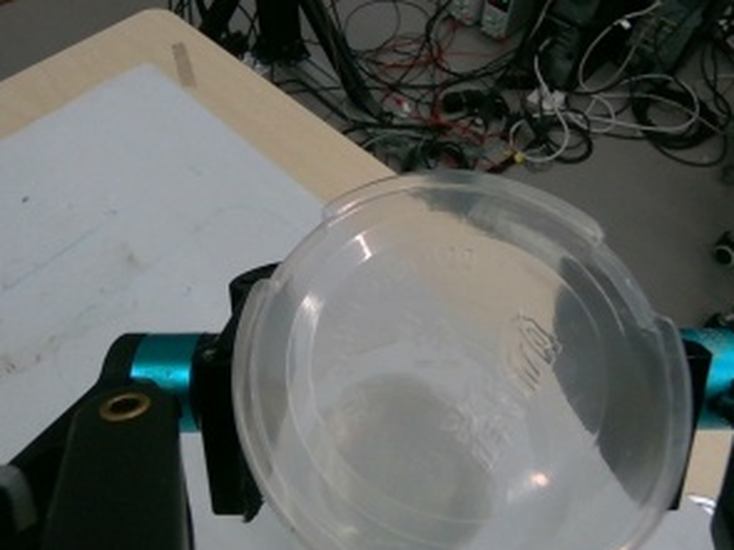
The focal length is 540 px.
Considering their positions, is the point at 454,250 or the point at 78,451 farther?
the point at 454,250

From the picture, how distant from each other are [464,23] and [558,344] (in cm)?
169.5

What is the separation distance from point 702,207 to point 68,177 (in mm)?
1307

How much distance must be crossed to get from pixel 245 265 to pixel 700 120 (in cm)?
140.5

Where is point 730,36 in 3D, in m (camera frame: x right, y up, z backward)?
(1.005, 0.661, -1.486)

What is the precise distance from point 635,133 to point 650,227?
0.288 m

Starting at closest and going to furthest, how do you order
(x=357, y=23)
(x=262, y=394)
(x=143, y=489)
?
(x=143, y=489)
(x=262, y=394)
(x=357, y=23)

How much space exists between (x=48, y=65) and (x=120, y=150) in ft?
0.523

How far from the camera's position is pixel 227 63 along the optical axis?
51.3 centimetres

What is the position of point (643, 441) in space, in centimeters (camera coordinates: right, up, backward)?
(4.0, -2.4, -7.8)

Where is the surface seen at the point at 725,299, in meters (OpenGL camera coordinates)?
(0.749, -0.052, -1.121)

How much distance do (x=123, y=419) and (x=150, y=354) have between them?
0.020m

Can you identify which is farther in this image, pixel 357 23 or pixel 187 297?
pixel 357 23

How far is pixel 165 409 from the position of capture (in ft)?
0.229

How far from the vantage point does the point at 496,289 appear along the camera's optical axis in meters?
0.090

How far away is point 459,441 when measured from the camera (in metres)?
0.082

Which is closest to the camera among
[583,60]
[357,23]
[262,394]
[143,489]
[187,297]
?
[143,489]

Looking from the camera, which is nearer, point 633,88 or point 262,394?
point 262,394

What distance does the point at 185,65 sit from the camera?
509mm

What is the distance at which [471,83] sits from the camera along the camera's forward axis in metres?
1.429

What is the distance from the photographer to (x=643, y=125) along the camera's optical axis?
1.354m

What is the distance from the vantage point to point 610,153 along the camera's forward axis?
131.8cm

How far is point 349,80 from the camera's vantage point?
132.8 cm
